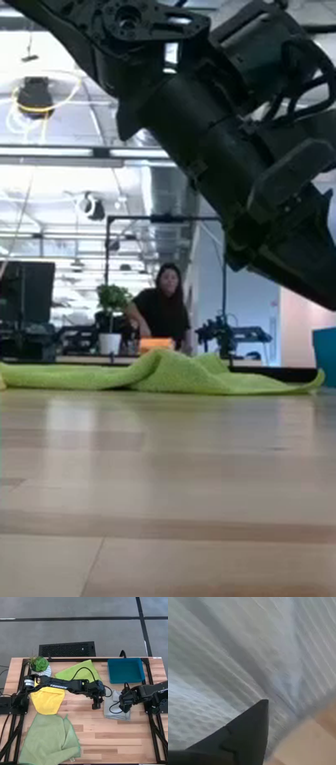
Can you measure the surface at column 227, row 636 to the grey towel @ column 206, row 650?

19mm

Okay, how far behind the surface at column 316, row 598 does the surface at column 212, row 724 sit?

24mm

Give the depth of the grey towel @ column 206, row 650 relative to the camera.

162mm

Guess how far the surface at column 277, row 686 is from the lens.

164mm

